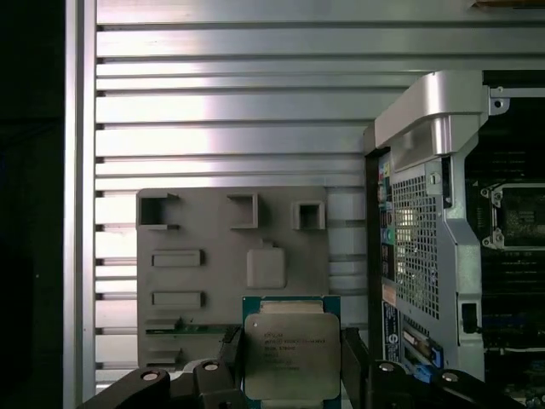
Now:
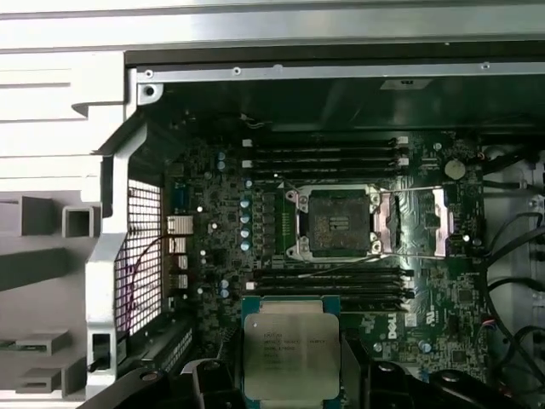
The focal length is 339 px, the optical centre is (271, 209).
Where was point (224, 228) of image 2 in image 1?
hidden
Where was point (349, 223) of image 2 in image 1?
[535, 217]
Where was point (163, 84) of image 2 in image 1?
[509, 99]
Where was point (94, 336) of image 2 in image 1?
[463, 305]
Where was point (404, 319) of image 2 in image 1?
out of view
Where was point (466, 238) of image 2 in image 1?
out of view
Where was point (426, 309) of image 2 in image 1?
out of view
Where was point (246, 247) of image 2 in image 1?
hidden
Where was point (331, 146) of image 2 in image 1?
[519, 149]
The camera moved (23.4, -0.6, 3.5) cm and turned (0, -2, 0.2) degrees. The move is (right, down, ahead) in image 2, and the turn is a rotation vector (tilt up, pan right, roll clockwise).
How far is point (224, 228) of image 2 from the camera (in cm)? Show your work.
Match in image 1: hidden, so can't triangulate
Estimated depth ≈ 33.6 cm
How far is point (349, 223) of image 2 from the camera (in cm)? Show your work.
Match in image 1: (535, 217)
Lens distortion: small
Without the rotation = (535, 217) rotated by (0, 2, -0.2) degrees = (555, 216)
Parallax in x = 555 - 349 = 206 px
Pixels from centre = 555 - 271 = 284 px
Depth = (focal length * move right - pixels from centre * move ahead) / parallax = (339 * 23.4 - 284 * 3.5) / 206 = (7932.6 - 994) / 206 = 6938.6 / 206 = 33.7 cm
